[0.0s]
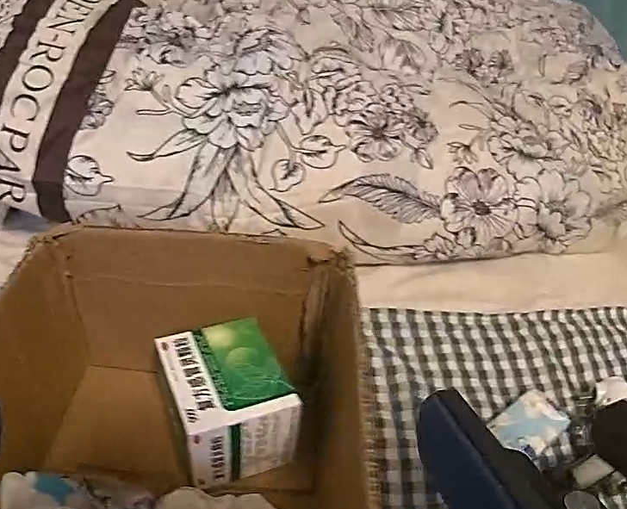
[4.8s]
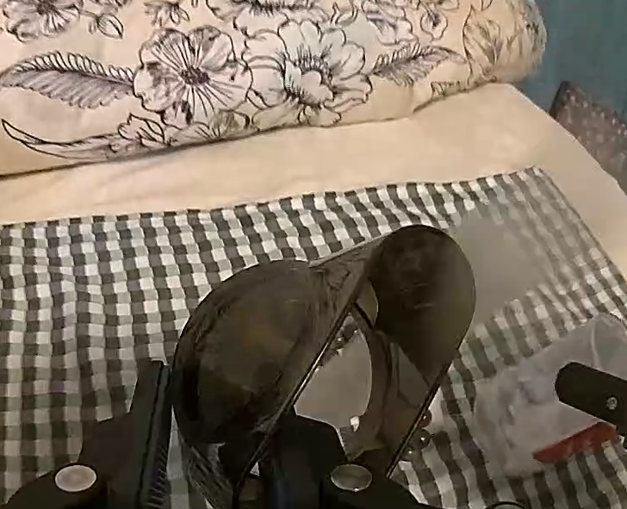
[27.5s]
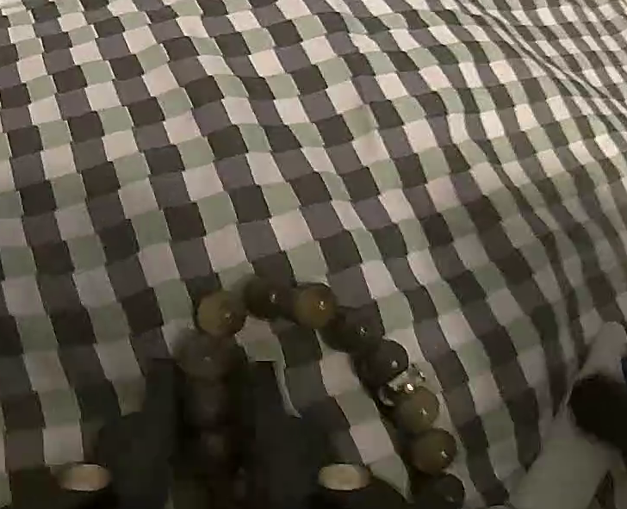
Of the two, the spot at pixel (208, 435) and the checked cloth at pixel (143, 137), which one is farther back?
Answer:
The checked cloth at pixel (143, 137), by depth.
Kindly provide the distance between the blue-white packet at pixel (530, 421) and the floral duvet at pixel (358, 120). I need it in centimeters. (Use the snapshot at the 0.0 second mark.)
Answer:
Around 34.7 cm, point to point.
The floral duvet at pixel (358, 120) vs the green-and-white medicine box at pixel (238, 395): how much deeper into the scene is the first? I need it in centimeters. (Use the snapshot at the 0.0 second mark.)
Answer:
Around 22.5 cm, I think.
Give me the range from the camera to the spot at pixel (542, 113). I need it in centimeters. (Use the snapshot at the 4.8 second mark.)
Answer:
It's 63.9 cm away.
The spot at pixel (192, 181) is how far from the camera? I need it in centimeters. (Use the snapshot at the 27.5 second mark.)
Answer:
Maybe 14.3 cm.
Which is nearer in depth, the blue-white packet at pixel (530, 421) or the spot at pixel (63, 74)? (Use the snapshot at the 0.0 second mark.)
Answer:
The blue-white packet at pixel (530, 421), I think.
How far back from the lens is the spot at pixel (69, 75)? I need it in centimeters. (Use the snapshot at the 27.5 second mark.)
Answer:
It's about 14.9 cm away.
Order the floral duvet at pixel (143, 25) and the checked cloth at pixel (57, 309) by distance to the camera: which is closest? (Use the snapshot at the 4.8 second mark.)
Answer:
The checked cloth.
